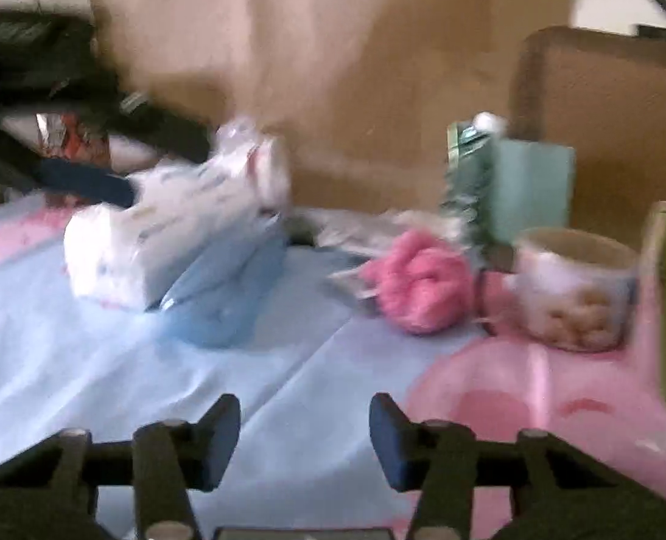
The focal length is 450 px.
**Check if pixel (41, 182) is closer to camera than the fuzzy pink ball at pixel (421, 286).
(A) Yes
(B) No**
(A)

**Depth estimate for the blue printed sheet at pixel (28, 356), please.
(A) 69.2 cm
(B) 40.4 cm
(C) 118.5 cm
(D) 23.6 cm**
(D)

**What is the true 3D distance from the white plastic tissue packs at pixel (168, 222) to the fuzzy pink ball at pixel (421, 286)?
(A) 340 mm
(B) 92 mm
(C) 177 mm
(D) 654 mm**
(C)

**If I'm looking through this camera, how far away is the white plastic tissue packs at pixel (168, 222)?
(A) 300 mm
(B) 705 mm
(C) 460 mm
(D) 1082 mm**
(A)

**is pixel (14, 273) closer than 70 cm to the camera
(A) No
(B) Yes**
(B)

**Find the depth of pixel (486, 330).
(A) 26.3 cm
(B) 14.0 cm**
(A)

